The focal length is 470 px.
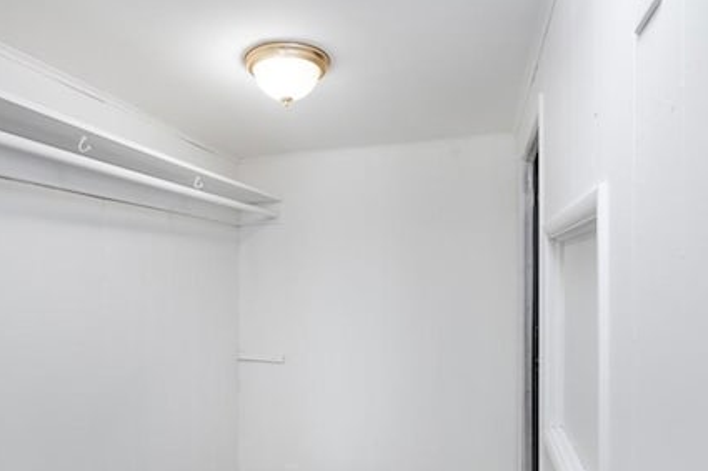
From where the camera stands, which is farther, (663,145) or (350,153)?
(350,153)

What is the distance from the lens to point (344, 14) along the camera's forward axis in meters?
1.57

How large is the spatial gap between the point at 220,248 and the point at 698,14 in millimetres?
2826

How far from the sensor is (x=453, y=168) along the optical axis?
117 inches

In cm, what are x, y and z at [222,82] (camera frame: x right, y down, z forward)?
(-58, -66, 206)

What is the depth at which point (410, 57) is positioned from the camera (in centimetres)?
189

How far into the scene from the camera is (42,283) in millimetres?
1719

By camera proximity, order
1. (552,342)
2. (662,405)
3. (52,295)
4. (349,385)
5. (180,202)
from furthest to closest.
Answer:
(349,385) > (180,202) > (52,295) > (552,342) > (662,405)

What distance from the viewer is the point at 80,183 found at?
1900 mm

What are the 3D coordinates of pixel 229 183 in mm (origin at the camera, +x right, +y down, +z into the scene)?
(-681, -272, 2517)

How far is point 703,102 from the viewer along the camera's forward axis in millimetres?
504

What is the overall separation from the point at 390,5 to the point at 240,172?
6.73 ft

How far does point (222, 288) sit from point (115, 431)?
1.17 m

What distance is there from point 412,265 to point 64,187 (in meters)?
1.96

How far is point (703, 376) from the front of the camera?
49cm

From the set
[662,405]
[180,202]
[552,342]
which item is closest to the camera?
[662,405]

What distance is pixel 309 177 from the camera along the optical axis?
10.5 feet

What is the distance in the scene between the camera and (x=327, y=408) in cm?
305

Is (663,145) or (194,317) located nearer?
(663,145)

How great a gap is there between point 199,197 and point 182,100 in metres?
0.46

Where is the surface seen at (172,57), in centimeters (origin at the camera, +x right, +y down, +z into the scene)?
(-70, -68, 181)

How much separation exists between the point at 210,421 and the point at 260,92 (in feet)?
6.59

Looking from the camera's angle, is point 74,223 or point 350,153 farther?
point 350,153
